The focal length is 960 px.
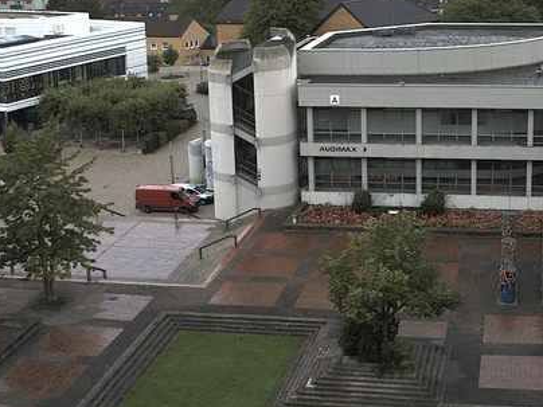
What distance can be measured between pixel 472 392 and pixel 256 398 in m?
5.70

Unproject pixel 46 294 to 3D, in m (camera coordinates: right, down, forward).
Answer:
(-7.60, 3.08, 32.63)

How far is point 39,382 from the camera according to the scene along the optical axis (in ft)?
89.2

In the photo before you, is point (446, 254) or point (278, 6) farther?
point (278, 6)

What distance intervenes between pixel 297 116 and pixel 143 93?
72.0ft

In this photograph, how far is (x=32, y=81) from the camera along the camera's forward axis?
6729 centimetres

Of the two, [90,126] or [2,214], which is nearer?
[2,214]

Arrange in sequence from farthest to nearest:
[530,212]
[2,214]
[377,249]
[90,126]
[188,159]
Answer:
[90,126]
[188,159]
[530,212]
[2,214]
[377,249]

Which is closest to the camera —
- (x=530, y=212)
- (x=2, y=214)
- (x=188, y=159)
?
(x=2, y=214)

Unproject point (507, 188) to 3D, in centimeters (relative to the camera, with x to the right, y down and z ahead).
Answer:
(987, -62, 4007)

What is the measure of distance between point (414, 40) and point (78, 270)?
23030 mm

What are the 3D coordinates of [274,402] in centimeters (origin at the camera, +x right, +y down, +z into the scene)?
(9, 523, 2539)

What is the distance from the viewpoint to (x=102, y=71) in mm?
76081

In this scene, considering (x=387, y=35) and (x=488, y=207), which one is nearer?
(x=488, y=207)

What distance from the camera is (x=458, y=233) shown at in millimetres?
37610

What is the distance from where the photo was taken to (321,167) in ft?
137

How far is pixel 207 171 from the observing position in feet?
155

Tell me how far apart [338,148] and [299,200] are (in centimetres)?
313

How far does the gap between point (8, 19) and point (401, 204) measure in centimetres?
4677

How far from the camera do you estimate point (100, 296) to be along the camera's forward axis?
33166 mm

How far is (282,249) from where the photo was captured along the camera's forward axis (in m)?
36.9

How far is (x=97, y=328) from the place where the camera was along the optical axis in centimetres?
3049

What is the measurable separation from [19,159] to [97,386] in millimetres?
9111
